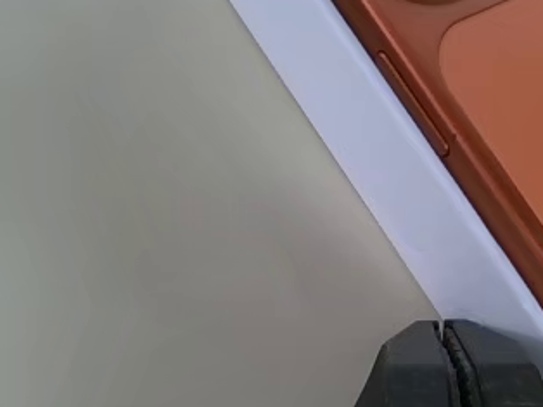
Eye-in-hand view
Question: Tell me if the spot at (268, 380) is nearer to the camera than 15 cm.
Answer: Yes

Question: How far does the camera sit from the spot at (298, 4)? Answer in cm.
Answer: In camera coordinates, the spot at (298, 4) has a depth of 10.2 cm.

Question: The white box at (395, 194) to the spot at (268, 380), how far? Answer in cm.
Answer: The spot at (268, 380) lies at a distance from the white box at (395, 194) of about 3.2 cm.

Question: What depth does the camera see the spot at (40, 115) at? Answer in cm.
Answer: The distance between the lens and the spot at (40, 115) is 10.3 cm.

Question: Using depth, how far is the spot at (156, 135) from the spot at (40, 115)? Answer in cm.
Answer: The spot at (156, 135) and the spot at (40, 115) sit about 1.6 cm from each other.

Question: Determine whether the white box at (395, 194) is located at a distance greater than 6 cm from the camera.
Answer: Yes

